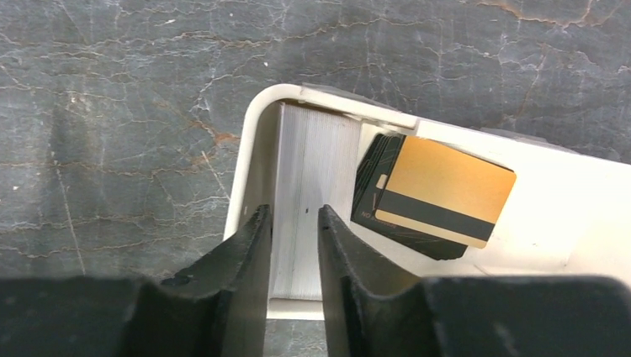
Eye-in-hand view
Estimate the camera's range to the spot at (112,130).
approx. 6.9 inches
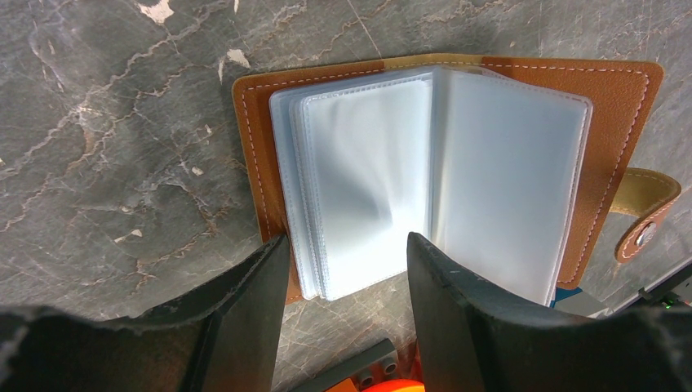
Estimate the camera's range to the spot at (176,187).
approx. 5.0 inches
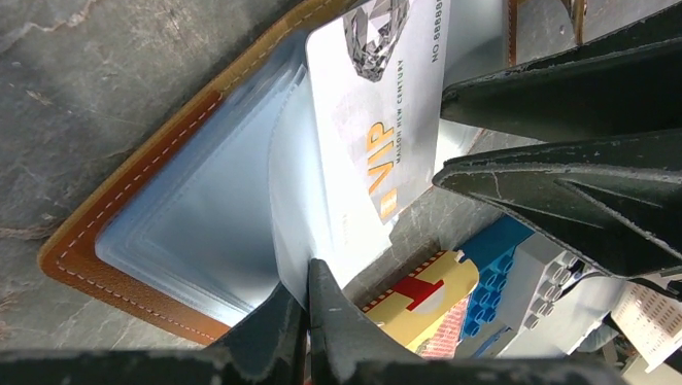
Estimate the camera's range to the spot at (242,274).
approx. 5.4 inches
